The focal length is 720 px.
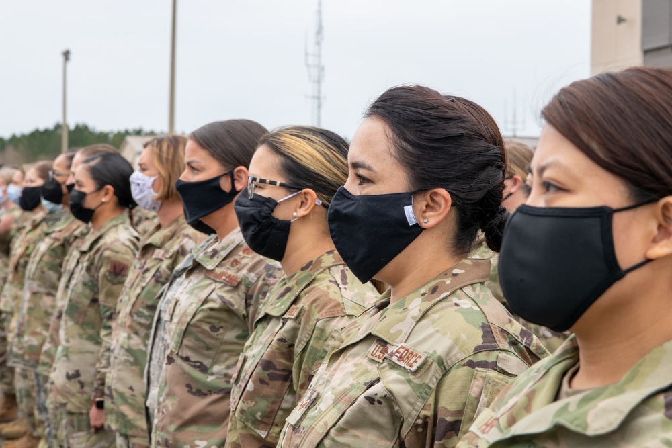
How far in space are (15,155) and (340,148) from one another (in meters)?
43.4

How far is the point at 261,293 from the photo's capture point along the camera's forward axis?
311 cm

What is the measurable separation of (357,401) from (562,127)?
33.9 inches

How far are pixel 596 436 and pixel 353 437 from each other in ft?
2.40

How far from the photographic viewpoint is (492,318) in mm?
1925

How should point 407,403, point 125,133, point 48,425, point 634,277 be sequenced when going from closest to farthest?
point 634,277, point 407,403, point 48,425, point 125,133

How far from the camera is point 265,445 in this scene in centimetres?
257

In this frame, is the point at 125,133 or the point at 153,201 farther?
the point at 125,133

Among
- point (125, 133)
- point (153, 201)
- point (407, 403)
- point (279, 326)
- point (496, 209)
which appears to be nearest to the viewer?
point (407, 403)

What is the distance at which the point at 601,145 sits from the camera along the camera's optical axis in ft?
4.27

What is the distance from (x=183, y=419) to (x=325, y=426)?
4.53ft

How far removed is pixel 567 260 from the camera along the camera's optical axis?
4.33 ft

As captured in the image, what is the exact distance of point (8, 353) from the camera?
25.4 ft

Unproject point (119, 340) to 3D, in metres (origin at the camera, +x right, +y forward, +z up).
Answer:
(-1.26, 4.22, -0.68)

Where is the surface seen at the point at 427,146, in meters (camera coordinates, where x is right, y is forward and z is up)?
(0.26, 2.03, 0.22)

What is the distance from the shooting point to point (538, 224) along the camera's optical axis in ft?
4.45

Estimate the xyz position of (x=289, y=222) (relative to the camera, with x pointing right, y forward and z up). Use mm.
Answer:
(-182, 2859, 5)

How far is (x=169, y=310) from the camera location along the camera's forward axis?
3400 millimetres

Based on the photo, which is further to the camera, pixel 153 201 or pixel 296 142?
pixel 153 201

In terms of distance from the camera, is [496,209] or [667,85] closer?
[667,85]

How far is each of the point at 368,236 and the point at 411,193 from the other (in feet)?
0.59

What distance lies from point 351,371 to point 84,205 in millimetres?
4089

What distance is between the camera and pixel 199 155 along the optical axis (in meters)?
3.78
